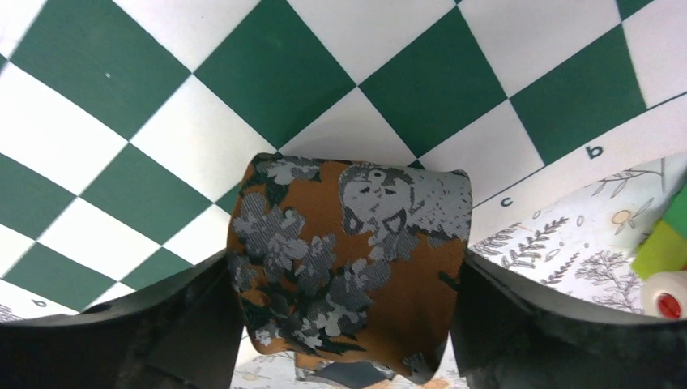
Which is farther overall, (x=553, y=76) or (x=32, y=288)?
(x=32, y=288)

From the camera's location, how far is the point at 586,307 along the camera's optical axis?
72mm

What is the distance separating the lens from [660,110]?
0.12 metres

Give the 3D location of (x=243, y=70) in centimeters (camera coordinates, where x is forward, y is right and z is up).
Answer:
(10.9, -3.2, 4.0)

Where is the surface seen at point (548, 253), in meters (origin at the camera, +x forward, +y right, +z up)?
(0.173, 0.100, -0.027)

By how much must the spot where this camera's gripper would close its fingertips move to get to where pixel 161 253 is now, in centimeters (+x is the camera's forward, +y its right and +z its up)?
(0.9, -8.3, -0.6)

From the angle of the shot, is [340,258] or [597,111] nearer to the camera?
[340,258]

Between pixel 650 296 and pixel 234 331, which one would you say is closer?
pixel 234 331

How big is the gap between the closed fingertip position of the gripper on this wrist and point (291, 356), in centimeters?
11.5

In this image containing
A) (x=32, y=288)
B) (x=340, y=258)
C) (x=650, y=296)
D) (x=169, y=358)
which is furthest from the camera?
(x=32, y=288)

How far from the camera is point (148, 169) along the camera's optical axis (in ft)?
0.43

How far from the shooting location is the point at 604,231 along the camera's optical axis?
0.17m

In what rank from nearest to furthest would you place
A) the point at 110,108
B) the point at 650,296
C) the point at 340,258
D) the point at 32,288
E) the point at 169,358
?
the point at 169,358, the point at 340,258, the point at 110,108, the point at 650,296, the point at 32,288

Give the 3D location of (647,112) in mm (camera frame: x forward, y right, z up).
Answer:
(124, 108, 31)

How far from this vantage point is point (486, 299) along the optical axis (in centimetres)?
8.9

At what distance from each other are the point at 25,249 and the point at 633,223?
276mm

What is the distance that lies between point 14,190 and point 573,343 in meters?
0.18

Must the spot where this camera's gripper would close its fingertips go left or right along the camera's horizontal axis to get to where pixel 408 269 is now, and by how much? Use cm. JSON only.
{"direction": "right", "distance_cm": 1.7}

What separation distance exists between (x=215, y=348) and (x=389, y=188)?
6.7 centimetres

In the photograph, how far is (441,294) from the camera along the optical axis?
93 mm

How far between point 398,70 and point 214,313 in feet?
0.30

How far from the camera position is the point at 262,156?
0.11 meters

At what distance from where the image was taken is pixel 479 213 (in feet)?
0.50

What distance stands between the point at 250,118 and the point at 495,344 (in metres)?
0.10

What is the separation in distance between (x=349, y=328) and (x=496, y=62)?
93 millimetres

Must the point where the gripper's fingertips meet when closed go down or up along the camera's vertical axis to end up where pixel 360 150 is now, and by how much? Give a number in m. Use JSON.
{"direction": "up", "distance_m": 0.036}

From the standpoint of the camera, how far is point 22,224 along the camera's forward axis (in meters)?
0.14
